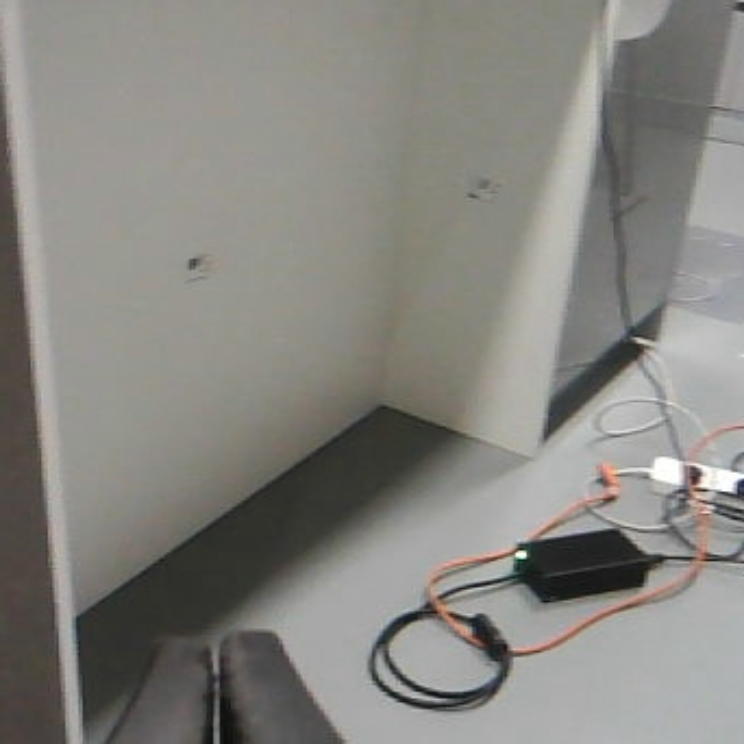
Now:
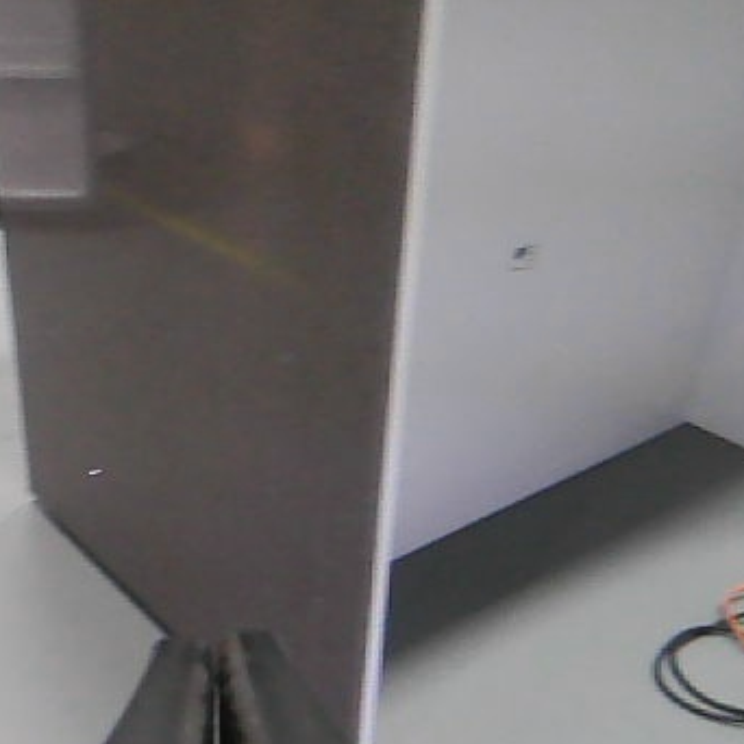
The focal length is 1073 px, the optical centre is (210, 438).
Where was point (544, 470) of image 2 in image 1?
[252, 474]
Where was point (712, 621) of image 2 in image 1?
[418, 605]
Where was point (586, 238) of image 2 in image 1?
[256, 241]
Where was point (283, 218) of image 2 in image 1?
out of view
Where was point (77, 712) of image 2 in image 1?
out of view
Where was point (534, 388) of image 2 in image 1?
[228, 396]
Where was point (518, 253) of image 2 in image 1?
[191, 264]
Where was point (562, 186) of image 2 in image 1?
[223, 192]
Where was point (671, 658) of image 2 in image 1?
[384, 651]
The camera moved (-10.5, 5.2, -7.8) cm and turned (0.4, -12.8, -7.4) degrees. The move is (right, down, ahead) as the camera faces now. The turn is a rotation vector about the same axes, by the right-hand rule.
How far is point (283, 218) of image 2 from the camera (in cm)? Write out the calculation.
In image 1: out of view, so can't triangulate
Estimated depth ≈ 101.0 cm
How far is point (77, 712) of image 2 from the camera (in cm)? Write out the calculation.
In image 1: out of view, so can't triangulate
Estimated depth ≈ 135.0 cm
